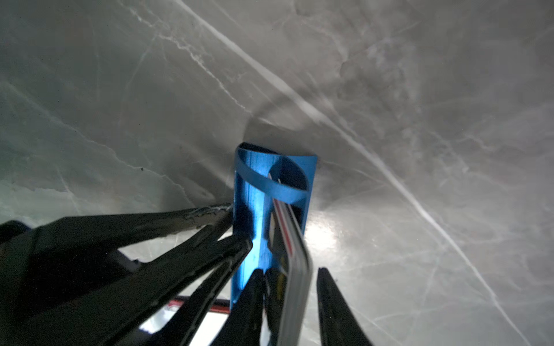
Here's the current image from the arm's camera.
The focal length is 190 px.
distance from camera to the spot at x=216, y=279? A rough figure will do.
11 cm.
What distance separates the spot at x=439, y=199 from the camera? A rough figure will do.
11 cm.
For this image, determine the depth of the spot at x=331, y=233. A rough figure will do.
12 cm.
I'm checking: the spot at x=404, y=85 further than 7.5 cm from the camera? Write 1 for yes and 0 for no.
1
